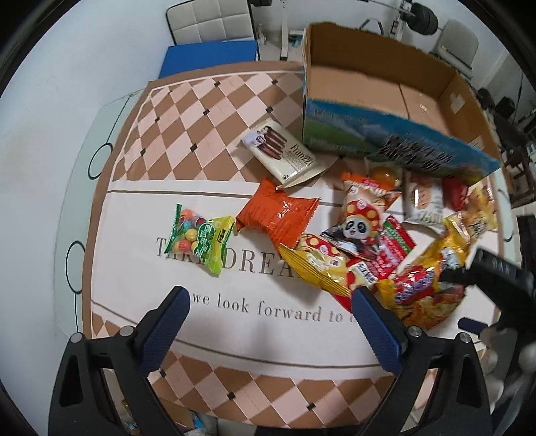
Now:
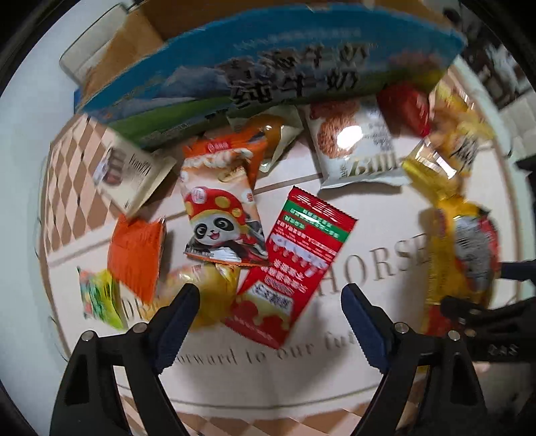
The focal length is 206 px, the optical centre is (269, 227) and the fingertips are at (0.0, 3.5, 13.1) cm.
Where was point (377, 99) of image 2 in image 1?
[441, 182]
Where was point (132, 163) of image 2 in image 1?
[294, 150]
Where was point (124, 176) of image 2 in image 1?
[284, 155]
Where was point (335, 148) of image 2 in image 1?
[417, 202]
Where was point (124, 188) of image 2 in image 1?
[284, 165]
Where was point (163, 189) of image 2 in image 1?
[309, 180]
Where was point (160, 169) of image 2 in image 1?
[314, 166]
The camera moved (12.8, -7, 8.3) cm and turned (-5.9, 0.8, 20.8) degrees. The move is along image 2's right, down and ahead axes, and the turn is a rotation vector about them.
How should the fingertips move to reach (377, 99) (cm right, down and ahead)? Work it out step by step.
Same point in image 1: (441, 182)
Lens distortion: too large to triangulate
Depth: about 15.4 cm
Right of the camera: about 10.7 cm
Down from the camera: about -12.6 cm
From the fingertips = (right, down, depth) - fingertips = (10.7, -12.6, 15.4) - (0.0, 3.5, 13.1) = (10.7, -16.1, 2.3) cm
Between the fingers? no
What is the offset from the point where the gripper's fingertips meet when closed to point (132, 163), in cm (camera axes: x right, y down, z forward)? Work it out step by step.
Same point in image 1: (294, 150)
Lens distortion: too large to triangulate
Depth: about 17.0 cm
Right of the camera: about -14.0 cm
Down from the camera: about -6.5 cm
From the fingertips = (right, down, depth) - fingertips = (-14.0, -6.5, 17.0) - (0.0, 3.5, 13.1) = (-14.0, -10.0, 3.9) cm
Between the fingers? no
